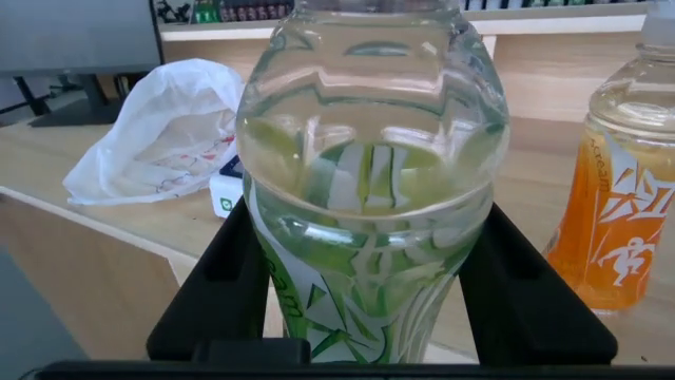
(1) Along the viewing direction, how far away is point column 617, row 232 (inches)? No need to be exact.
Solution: 9
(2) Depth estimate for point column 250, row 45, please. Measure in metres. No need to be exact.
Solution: 0.77
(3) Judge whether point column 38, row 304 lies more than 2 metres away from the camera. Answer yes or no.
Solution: No
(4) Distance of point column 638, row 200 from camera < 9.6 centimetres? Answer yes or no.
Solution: No
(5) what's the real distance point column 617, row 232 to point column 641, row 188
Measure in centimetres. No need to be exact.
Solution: 4
